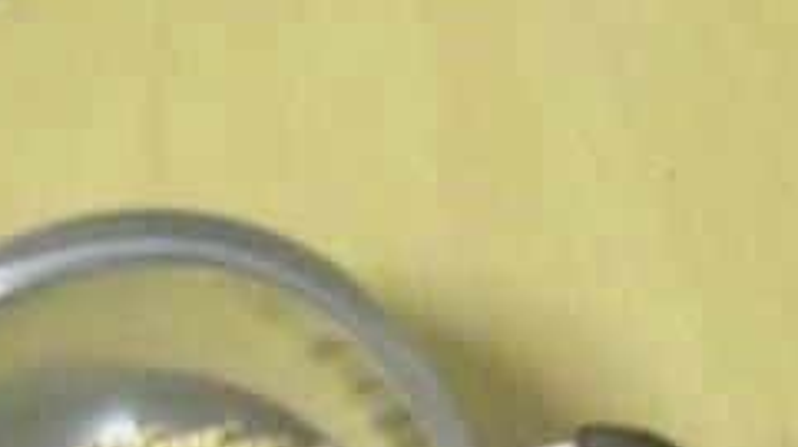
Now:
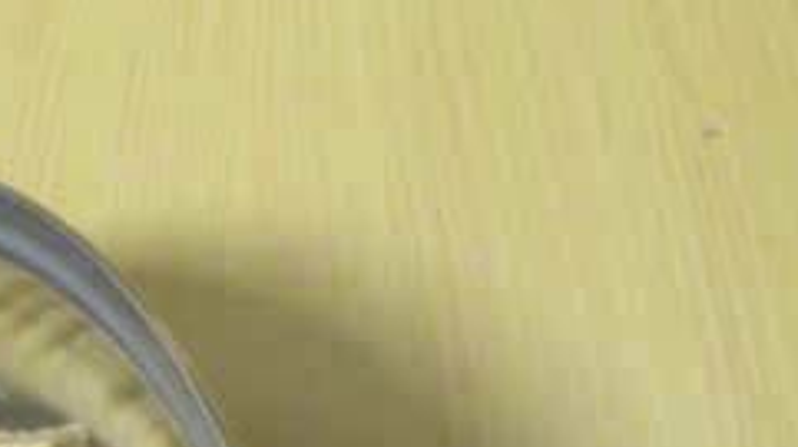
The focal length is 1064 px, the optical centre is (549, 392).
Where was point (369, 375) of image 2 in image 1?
[459, 362]
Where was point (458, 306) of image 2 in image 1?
[518, 309]
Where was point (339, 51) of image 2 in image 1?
[404, 147]
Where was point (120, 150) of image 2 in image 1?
hidden
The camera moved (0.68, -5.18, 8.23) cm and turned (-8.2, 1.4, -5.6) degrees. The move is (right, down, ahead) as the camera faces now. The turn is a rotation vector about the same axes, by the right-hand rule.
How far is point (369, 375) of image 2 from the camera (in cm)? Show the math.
Same point in image 1: (459, 362)
Lens distortion: small
With the camera's turn undone = (459, 362) rotated by (8.2, -1.4, 5.6) degrees = (442, 198)
Parallax in y = 198 - 375 = -177 px
Pixels from centre = 198 - 392 = -194 px
Depth = (focal length * move down - pixels from centre * move ahead) / parallax = (1064 * (-5.18) - (-194) * 8.23) / (-177) = (-5511.52 - (-1596.62)) / (-177) = -3914.9 / (-177) = 22.1 cm
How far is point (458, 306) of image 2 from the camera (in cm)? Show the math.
Same point in image 1: (518, 309)
Lens distortion: too large to triangulate
Depth: about 21.9 cm
